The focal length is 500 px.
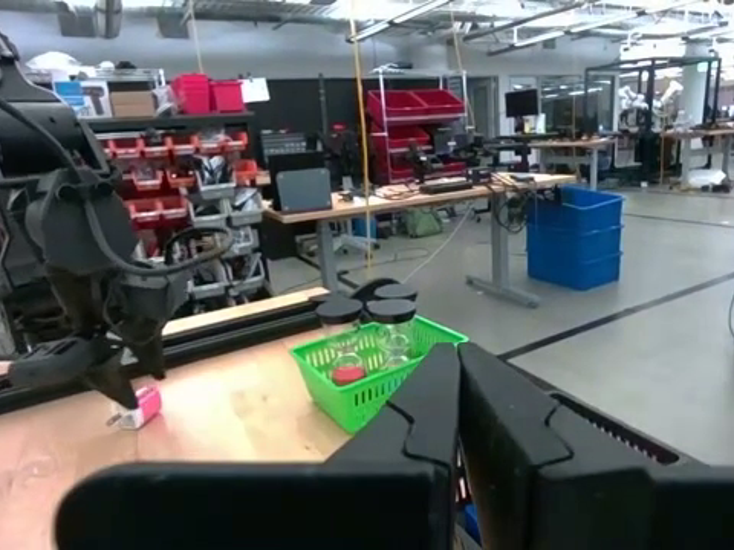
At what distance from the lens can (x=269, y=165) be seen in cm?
222.7

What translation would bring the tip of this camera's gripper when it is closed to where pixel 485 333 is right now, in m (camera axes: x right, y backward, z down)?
(0.622, -2.518, 0.298)

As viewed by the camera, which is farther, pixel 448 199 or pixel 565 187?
pixel 565 187

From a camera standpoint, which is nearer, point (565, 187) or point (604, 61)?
point (565, 187)

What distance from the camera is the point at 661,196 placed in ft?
17.889

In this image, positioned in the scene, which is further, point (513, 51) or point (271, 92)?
point (513, 51)

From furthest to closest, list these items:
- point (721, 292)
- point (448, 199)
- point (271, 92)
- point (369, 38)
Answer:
1. point (369, 38)
2. point (271, 92)
3. point (721, 292)
4. point (448, 199)

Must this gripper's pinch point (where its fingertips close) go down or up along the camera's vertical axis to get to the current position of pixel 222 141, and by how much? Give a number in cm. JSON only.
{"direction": "up", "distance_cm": 57.8}

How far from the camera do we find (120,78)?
82.50 inches

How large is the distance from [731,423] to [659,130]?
15.587ft

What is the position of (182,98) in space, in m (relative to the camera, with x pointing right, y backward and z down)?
(-0.747, -2.081, -0.721)

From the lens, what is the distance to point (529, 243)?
3345 millimetres

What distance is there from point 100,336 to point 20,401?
0.698 ft

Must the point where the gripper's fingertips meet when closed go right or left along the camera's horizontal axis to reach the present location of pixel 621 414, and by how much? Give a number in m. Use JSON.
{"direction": "right", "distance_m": 0.949}

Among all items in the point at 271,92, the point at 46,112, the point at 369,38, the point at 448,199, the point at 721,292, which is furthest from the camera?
the point at 369,38

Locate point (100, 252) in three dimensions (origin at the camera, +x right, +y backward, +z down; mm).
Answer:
(-200, -388, -17)

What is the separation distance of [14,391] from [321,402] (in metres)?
0.353

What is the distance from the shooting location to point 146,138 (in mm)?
2055

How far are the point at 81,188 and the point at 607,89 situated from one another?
619.4cm

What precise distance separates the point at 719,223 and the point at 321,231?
150.92 inches

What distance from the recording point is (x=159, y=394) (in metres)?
0.537

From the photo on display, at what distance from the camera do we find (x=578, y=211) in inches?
114.79

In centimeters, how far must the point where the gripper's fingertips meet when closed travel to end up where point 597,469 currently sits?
5.4

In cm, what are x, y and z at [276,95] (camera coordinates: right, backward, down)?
(-79.6, -446.8, -159.4)

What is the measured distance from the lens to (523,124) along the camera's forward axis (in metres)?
5.086

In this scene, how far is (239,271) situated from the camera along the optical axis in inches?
90.70

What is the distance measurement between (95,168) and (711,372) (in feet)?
7.799
